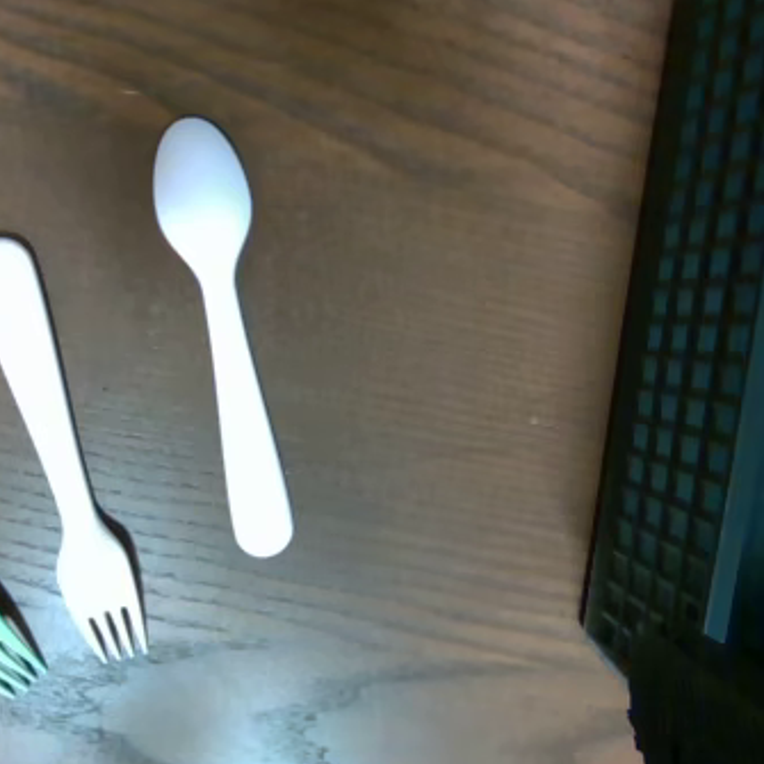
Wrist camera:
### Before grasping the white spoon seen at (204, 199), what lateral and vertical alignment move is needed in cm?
left by 2.4, up by 2.0

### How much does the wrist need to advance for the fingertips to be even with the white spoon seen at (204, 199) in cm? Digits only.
19.5

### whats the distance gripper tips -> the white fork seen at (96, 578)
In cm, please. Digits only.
19.1

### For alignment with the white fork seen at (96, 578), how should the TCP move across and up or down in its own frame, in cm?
left by 6.4, down by 10.7

